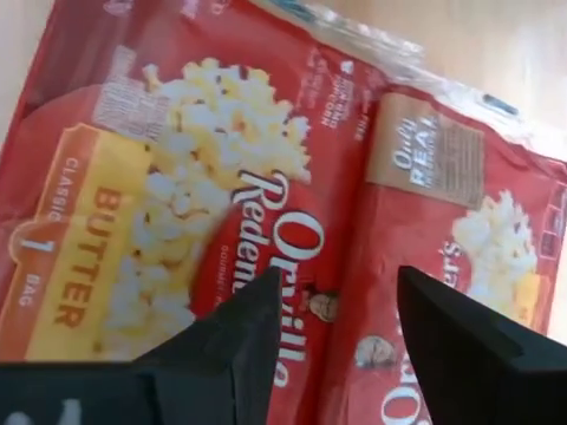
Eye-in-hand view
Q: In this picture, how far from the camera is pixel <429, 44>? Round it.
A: I'd estimate 14 centimeters.
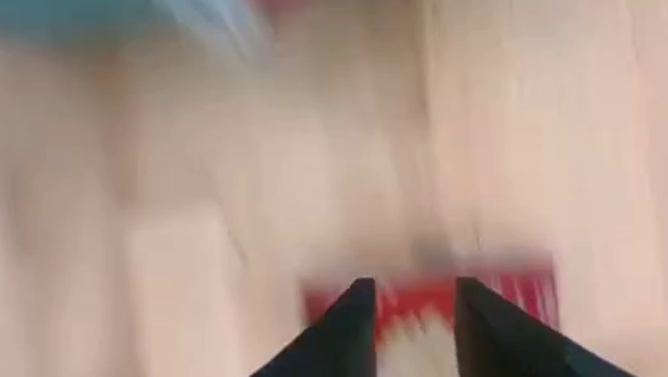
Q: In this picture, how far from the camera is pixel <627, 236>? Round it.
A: I'd estimate 21 centimeters.
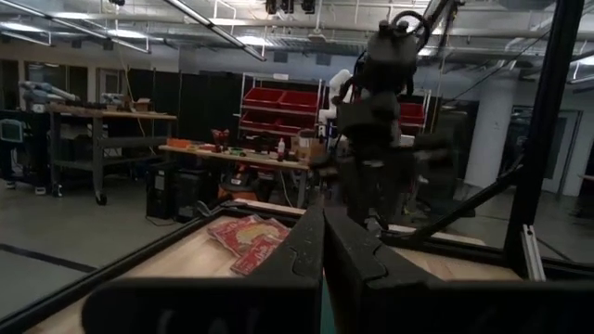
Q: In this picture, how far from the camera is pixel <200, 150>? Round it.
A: I'd estimate 330 centimeters.
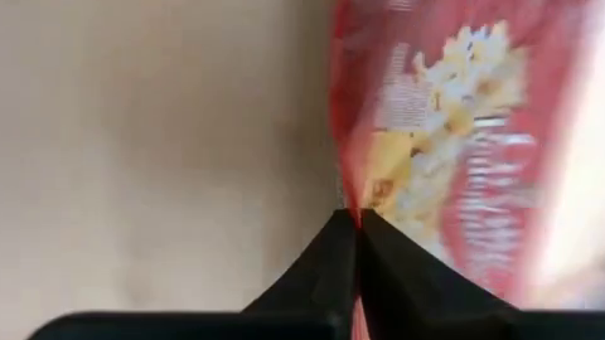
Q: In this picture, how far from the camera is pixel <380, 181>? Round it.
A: I'd estimate 13 centimeters.
